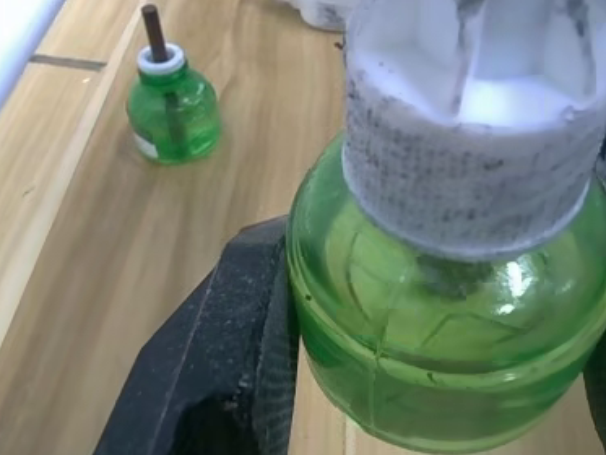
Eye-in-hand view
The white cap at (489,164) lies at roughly 5.5 cm from the camera.
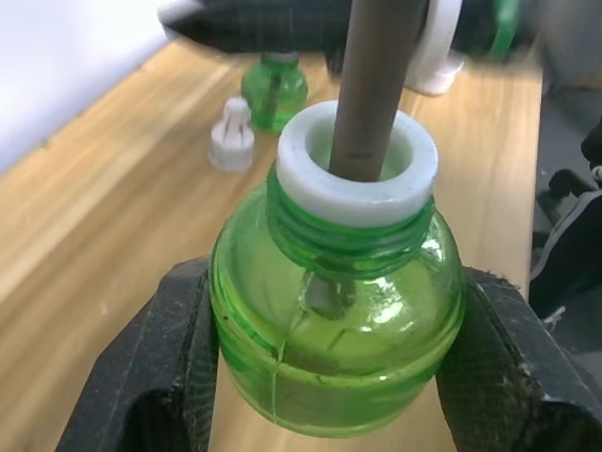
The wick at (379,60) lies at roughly 5.8 cm from the camera.
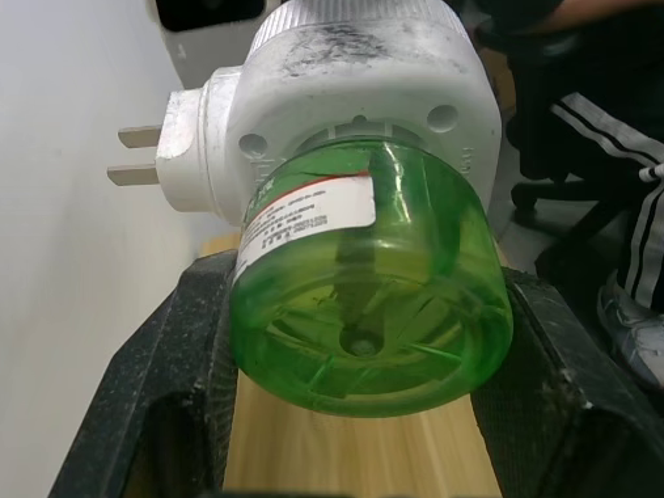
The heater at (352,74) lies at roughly 8.8 cm from the camera.
